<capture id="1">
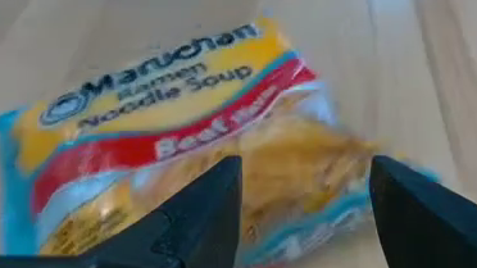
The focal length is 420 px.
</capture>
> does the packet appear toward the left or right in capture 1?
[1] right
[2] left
2
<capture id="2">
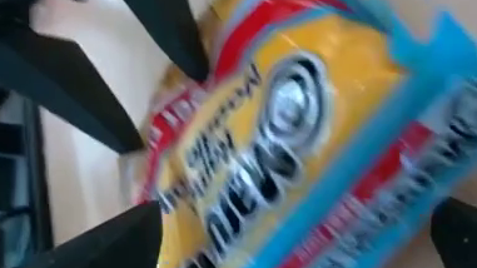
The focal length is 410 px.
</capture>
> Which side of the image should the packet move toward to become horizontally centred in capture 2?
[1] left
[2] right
1
